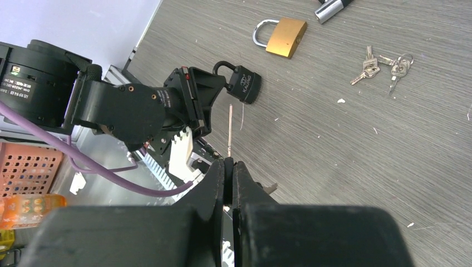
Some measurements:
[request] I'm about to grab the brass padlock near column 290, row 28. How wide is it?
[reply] Approx. 66 mm.
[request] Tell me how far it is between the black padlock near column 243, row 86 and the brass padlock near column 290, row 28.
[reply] Approx. 129 mm.
